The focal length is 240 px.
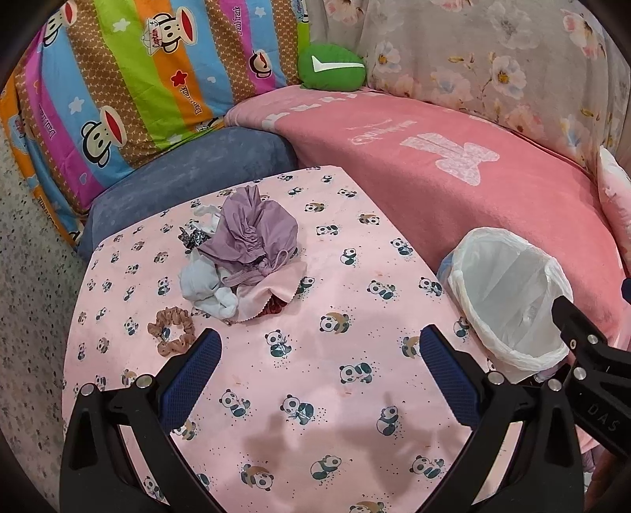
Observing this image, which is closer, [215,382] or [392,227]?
[215,382]

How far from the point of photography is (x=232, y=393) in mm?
228

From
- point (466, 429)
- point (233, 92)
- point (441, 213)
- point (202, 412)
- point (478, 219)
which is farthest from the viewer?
point (233, 92)

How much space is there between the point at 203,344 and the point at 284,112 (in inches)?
33.68

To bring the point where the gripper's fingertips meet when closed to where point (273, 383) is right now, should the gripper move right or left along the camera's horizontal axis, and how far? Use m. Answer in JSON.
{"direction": "left", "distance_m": 0.052}

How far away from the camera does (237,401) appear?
8.74 inches

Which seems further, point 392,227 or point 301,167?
point 301,167

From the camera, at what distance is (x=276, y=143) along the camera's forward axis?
731 millimetres

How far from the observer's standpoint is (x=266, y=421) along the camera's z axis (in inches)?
8.14

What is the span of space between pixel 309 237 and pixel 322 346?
179mm

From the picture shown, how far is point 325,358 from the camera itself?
0.253 meters

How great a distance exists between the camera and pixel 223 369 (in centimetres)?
24.6

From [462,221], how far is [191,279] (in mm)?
473

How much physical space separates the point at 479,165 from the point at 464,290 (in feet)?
1.205

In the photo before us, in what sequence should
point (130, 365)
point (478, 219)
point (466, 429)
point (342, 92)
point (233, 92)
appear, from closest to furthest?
point (466, 429) → point (130, 365) → point (478, 219) → point (233, 92) → point (342, 92)

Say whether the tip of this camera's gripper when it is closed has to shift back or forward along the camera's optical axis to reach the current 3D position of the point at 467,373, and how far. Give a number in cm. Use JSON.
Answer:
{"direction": "back", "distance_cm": 6.1}

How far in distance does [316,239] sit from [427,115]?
0.698 metres

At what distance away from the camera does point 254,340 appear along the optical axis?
27.1 centimetres

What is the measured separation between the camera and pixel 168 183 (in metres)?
0.583

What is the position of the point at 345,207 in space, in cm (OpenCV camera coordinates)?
(4.4, -9.2, 42.9)

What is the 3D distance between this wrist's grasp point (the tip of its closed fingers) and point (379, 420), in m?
0.159

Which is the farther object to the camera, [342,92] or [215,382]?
[342,92]

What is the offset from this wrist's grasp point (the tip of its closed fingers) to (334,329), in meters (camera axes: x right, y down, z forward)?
(0.016, 0.048, 0.146)

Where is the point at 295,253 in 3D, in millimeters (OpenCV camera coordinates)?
(-38, -7, 362)

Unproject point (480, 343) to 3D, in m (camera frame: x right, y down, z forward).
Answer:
(0.198, 0.105, 0.242)

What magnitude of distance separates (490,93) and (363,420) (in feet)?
3.635

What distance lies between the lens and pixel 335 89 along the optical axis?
998 mm
